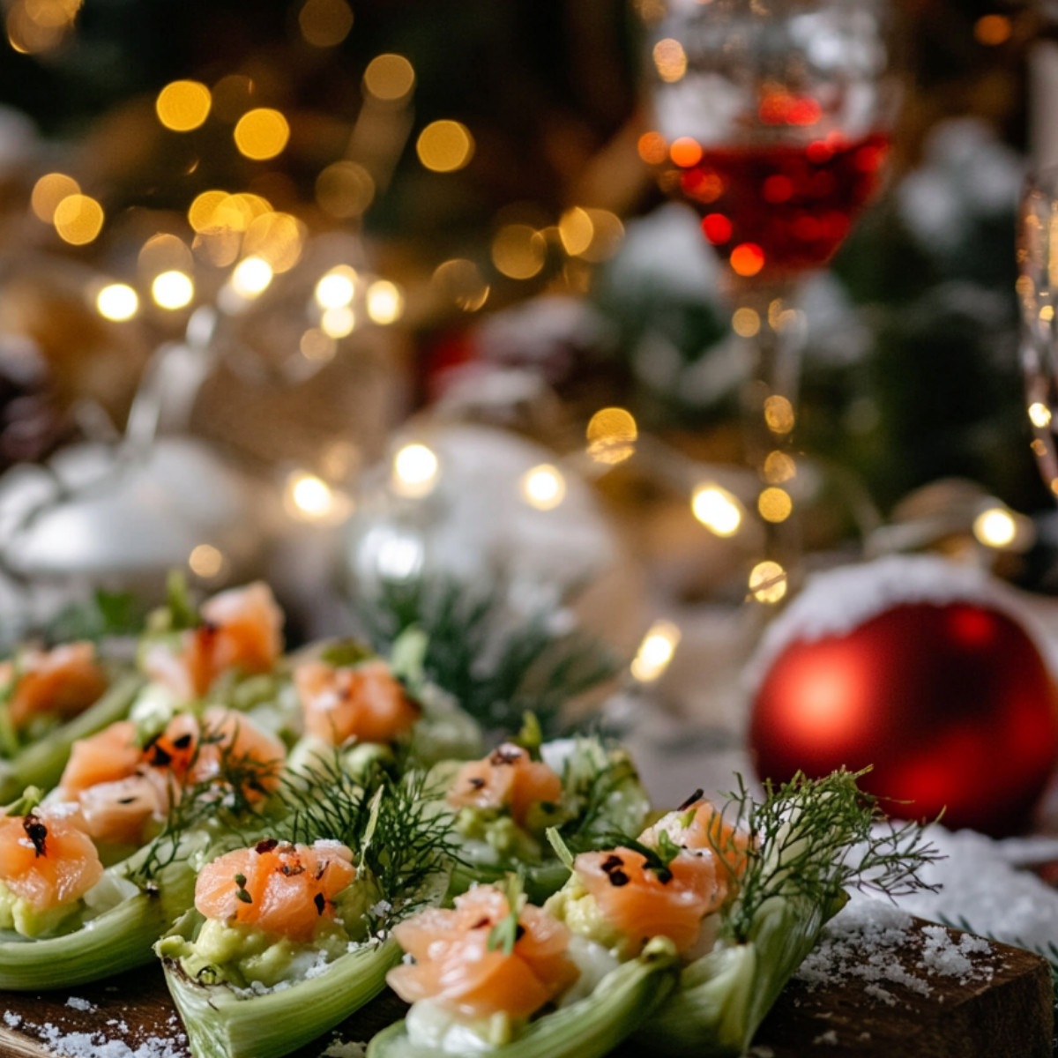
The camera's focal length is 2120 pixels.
(1) Estimate the true distance between the glass stem at x=772, y=413 and the red wine in glass at x=776, y=197. (Unit: cm) Digits only.
Solution: 6.7
(2) Please report the distance between the lens and the red wine in glass. (Unit: cm) Digits only.
Solution: 61.6
(3) Let me know the depth of the glass stem. (Unit: cm) Digits only.
Solution: 64.3
(4) camera to the surface at x=438, y=549 distance pls
(Unit: cm) Digits only.
Solution: 67.1
